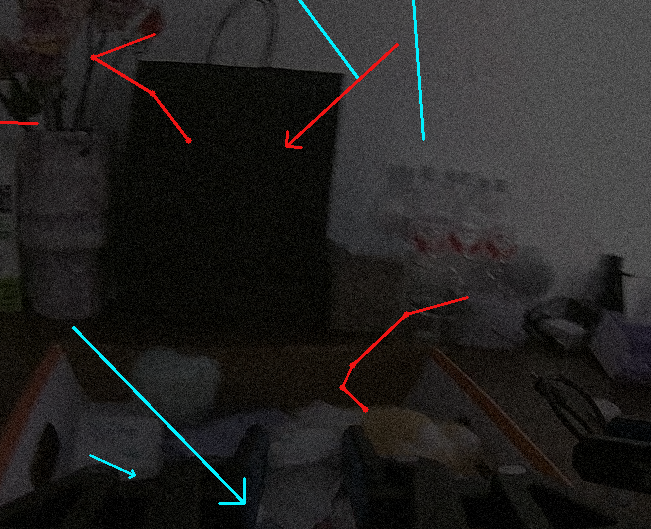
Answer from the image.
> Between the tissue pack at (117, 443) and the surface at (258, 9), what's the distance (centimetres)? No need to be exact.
distance from the tissue pack at (117, 443) to the surface at (258, 9) is roughly 58 cm
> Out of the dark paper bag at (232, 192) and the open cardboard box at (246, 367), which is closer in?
Looking at the dark paper bag at (232, 192) and the open cardboard box at (246, 367), what sits nearer the lens is the open cardboard box.
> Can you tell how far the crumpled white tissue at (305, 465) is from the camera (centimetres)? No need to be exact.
The picture puts the crumpled white tissue at (305, 465) at a depth of 14 cm.
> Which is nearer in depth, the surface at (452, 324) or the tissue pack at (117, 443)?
Between the surface at (452, 324) and the tissue pack at (117, 443), the one that comes first in depth is the tissue pack at (117, 443).
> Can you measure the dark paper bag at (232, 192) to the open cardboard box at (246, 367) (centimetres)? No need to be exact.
Between the dark paper bag at (232, 192) and the open cardboard box at (246, 367), the distance is 25 cm.
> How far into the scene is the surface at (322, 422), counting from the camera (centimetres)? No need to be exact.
Measured from the camera, the surface at (322, 422) is 30 cm away.
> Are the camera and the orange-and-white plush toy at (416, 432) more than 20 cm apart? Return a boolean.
true
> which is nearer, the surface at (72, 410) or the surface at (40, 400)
In the comparison between the surface at (72, 410) and the surface at (40, 400), the closer to the camera is the surface at (40, 400).
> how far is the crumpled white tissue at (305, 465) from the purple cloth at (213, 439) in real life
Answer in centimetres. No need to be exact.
distance from the purple cloth at (213, 439) to the crumpled white tissue at (305, 465) is roughly 17 cm
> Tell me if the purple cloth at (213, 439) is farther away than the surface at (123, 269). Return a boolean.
false
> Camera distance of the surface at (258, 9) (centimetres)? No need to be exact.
The surface at (258, 9) appears at a camera distance of 62 cm.
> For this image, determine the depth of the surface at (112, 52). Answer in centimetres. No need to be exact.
The surface at (112, 52) lies at roughly 59 cm from the camera.
